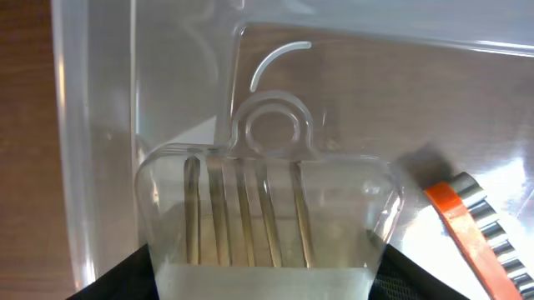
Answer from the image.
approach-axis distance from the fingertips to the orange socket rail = 4.9 cm
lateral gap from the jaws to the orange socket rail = 9.9 cm to the right
